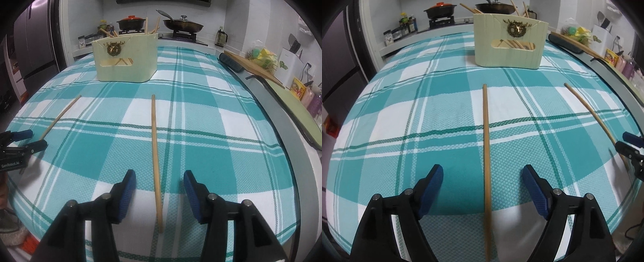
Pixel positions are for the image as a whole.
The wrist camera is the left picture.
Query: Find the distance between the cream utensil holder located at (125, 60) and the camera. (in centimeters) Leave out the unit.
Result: 24.1
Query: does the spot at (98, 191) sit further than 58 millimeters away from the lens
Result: yep
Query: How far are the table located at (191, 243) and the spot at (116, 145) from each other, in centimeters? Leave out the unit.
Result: 15.6
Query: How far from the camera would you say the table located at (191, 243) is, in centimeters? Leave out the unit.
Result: 9.0
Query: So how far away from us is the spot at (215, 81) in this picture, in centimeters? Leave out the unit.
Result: 31.9
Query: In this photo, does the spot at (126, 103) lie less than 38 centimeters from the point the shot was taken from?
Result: yep
